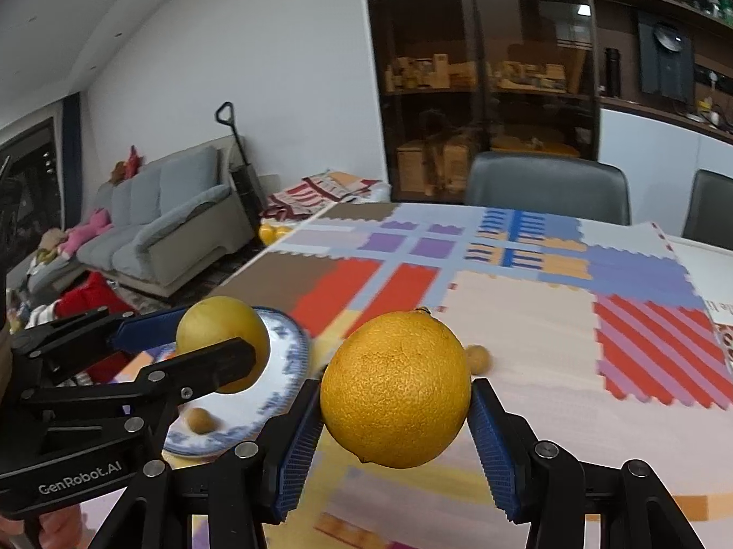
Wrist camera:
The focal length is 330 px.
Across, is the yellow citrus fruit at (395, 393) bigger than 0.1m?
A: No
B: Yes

A

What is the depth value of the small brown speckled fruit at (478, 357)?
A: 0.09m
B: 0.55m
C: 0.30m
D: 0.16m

C

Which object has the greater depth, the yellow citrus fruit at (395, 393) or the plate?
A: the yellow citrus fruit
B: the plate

B

